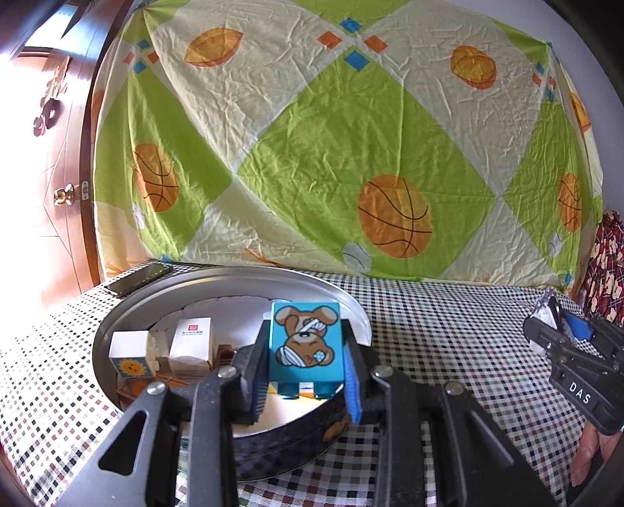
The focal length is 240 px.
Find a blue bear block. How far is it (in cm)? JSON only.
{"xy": [306, 333], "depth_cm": 10.0}
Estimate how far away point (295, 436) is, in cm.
11.3
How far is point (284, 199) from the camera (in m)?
0.434
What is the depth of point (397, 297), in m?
0.397
